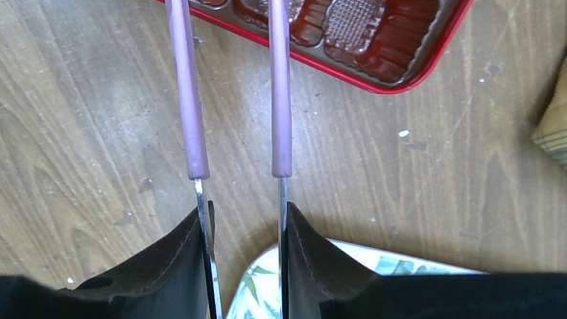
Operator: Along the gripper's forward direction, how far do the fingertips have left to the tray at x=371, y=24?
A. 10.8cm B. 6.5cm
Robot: A
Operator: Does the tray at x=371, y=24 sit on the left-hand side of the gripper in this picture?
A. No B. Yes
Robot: A
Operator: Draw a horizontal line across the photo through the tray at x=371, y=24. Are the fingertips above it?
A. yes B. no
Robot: B
